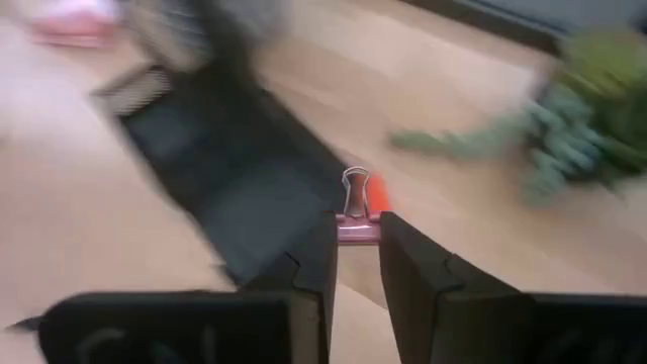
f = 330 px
### Depth reading at the small pink binder clip at (356, 232), in inches?
3.7 in.

### Depth reading at the spot at pixel (157, 123), in inches?
12.0 in.

### Depth reading at the spot at pixel (333, 259), in inches?
3.2 in.

### Depth reading at the spot at pixel (496, 256), in inches?
9.1 in.

### Depth reading at the spot at pixel (94, 258), in inches?
10.0 in.

### Depth reading at the spot at pixel (97, 117), in inches?
12.3 in.

### camera to the spot at pixel (21, 66) distance pls
Answer in inches.
13.7 in.

### What's the distance to the spot at pixel (503, 205) from the camera position, in inches?
9.8 in.

